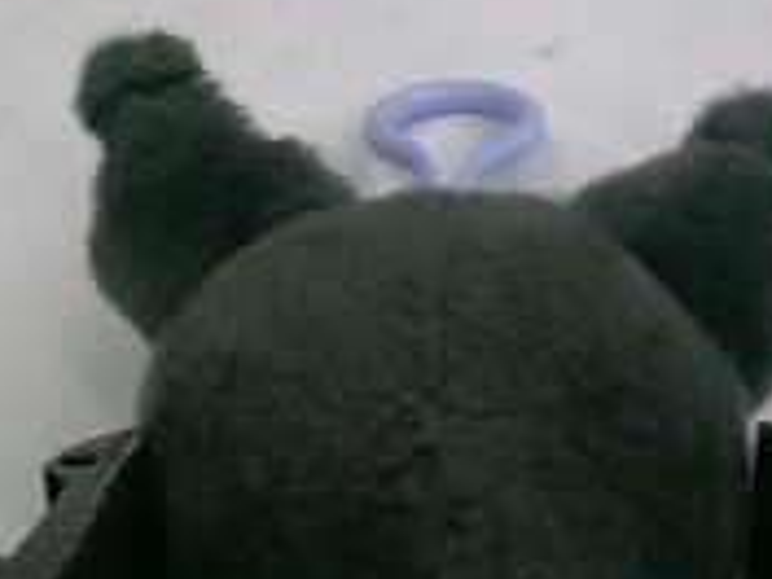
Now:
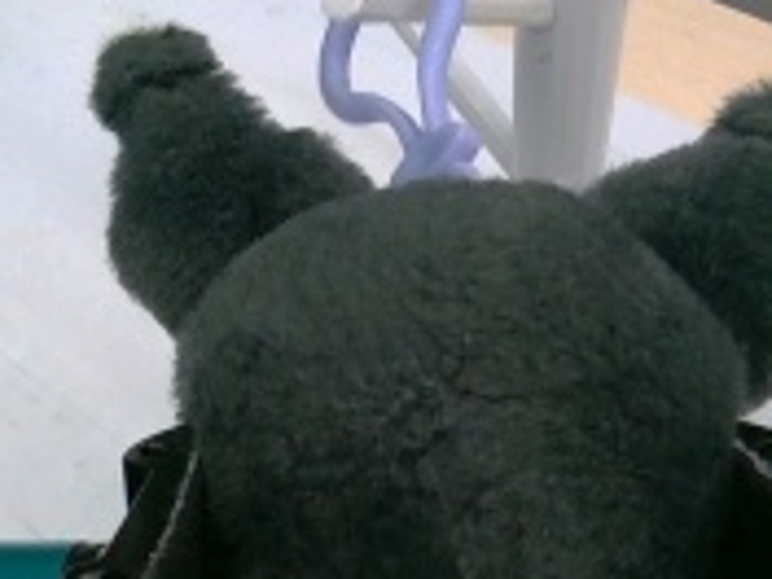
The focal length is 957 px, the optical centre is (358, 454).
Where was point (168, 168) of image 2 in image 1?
moved
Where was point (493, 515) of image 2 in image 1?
moved
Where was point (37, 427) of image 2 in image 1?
out of view
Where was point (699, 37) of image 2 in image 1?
out of view
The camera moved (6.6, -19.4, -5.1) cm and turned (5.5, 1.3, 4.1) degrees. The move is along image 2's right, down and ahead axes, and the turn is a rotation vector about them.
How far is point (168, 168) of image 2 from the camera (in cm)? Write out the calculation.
In image 1: it moved, so can't triangulate
Estimated depth ≈ 9.3 cm
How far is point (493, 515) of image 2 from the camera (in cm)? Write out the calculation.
In image 1: it moved, so can't triangulate
Estimated depth ≈ 7.5 cm
